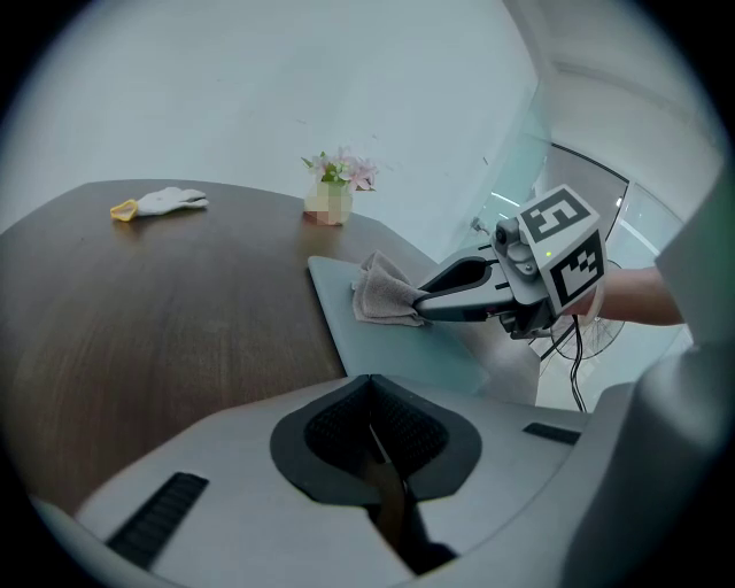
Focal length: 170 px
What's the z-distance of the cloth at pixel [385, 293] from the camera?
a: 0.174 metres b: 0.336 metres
a: 0.174 metres
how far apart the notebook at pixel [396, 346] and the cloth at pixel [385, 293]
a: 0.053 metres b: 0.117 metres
a: 0.053 metres
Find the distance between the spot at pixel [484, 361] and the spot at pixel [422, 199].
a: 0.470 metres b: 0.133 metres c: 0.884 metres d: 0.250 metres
c: 0.884 metres
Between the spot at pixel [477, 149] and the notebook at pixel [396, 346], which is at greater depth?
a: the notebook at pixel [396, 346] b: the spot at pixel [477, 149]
b: the spot at pixel [477, 149]
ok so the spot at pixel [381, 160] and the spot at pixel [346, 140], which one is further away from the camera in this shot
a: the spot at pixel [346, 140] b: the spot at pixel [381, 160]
b: the spot at pixel [381, 160]
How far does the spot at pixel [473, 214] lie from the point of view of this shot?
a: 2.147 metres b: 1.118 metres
b: 1.118 metres
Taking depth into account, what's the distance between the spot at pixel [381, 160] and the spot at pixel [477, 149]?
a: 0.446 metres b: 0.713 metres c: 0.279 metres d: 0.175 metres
b: 0.713 metres
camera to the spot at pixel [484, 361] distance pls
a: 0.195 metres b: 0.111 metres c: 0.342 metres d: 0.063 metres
a: 0.195 metres
